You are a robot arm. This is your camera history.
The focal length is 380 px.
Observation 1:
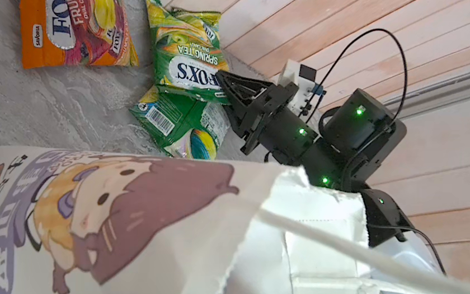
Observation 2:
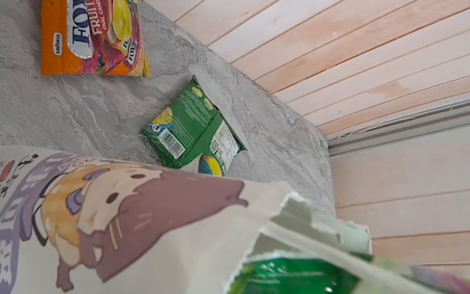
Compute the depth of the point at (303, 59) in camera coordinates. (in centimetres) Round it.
69
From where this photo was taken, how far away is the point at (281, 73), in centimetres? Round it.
72
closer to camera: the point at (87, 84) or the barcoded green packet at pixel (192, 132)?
point at (87, 84)
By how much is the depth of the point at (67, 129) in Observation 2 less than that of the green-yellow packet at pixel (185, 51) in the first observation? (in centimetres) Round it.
12
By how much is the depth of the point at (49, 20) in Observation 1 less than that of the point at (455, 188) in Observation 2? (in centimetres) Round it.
49
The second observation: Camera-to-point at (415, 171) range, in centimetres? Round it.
89
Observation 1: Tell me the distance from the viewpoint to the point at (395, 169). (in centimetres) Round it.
89
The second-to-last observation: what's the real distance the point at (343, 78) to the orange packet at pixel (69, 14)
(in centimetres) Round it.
57
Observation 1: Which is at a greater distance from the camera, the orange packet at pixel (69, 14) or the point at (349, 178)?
point at (349, 178)
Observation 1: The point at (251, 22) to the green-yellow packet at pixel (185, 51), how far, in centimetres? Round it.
16
